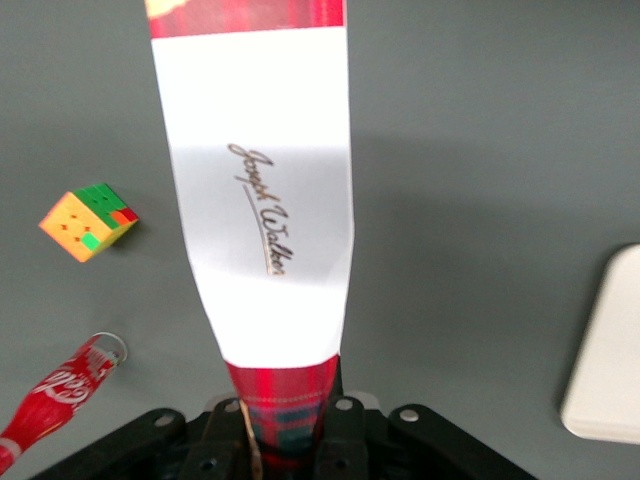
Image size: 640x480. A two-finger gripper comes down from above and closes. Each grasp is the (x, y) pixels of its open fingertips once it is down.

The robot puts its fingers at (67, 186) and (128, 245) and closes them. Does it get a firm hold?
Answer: Yes

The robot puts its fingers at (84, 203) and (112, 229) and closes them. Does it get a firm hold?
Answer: No

